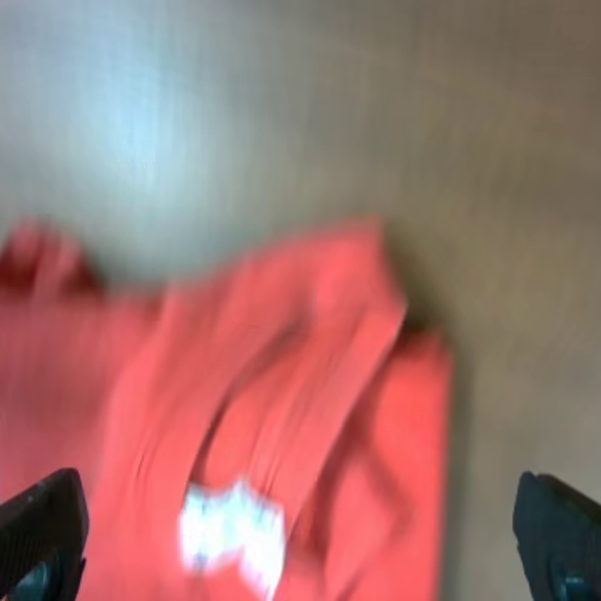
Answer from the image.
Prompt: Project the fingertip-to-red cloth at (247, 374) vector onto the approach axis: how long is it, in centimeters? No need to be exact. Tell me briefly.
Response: 10 cm in the pointing direction.

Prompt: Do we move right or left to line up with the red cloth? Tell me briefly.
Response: My answer: left.

